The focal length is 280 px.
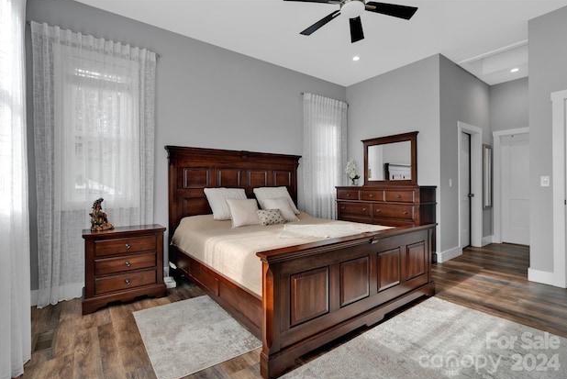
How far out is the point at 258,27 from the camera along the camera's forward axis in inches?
139

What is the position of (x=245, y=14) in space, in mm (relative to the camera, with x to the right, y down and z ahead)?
(-432, -1999, 3257)

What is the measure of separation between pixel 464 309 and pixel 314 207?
9.11 ft

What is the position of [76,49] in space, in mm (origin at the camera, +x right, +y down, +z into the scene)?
(-2142, -1455, 2981)

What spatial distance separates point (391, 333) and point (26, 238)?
8.90ft

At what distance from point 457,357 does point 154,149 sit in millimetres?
3542

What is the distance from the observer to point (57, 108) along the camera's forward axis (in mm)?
2851

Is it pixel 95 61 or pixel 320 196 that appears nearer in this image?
pixel 95 61

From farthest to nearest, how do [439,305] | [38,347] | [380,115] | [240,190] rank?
[380,115] → [240,190] → [439,305] → [38,347]

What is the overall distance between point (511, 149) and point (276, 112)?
464 centimetres

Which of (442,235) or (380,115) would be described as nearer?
(442,235)

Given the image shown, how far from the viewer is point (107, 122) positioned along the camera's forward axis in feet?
10.2

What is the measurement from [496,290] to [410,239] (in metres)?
1.32

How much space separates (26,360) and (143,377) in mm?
832

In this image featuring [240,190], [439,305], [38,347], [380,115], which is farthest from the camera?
[380,115]

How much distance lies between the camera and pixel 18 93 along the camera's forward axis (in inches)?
75.9

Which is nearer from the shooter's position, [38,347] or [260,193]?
[38,347]

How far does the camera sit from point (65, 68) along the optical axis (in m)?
2.91

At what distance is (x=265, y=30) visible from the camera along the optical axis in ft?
11.8

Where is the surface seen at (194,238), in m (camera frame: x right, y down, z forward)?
(-0.92, 0.50, 2.96)

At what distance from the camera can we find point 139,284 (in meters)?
2.83

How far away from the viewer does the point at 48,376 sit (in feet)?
5.64

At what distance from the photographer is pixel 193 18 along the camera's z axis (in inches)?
132
